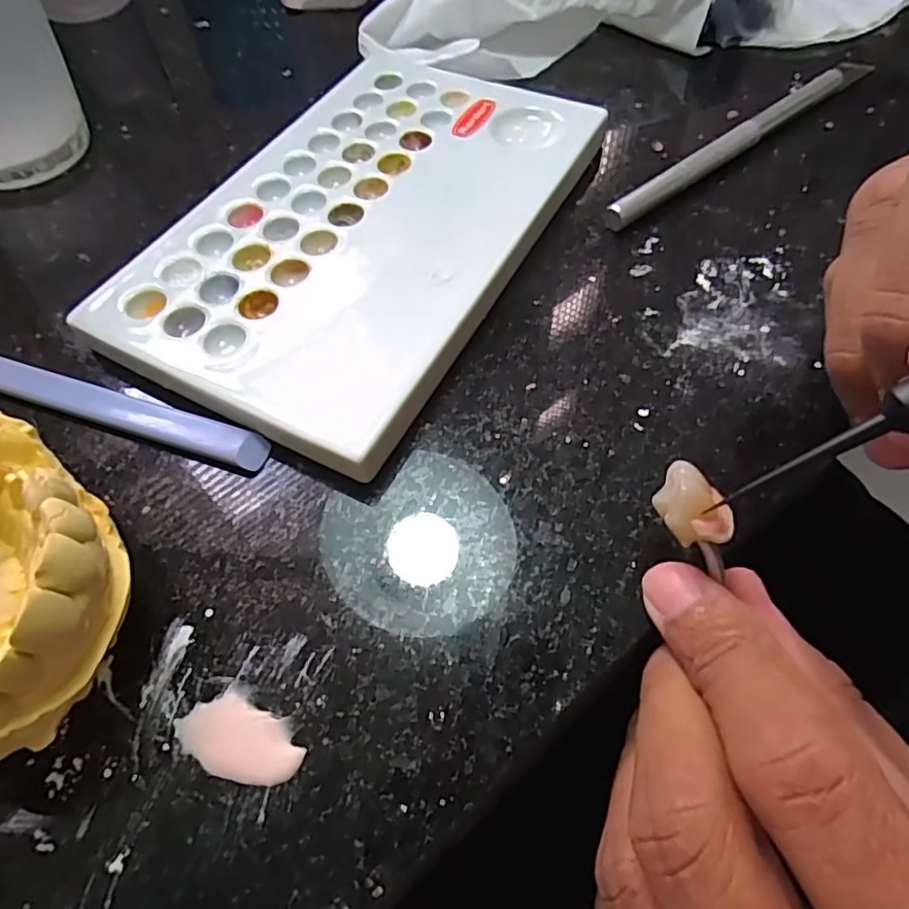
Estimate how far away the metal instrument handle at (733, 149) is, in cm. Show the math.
Opposite edges: (605, 224), (858, 64)
True span ≈ 10.2 cm
Span in pixels = sqrt((858 - 605)^2 + (224 - 64)^2) = 299 px
Focal length ≈ 590 px
Depth = focal length * true span / span in pixels = 590 * 10.2 / 299 = 20.1 cm
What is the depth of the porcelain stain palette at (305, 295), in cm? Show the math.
Opposite edges: (68, 321), (605, 111)
True span ≈ 17.6 cm
Span in pixels = sqrt((605 - 68)^2 + (321 - 111)^2) = 577 px
Depth = focal length * true span / span in pixels = 590 * 17.6 / 577 = 18.0 cm
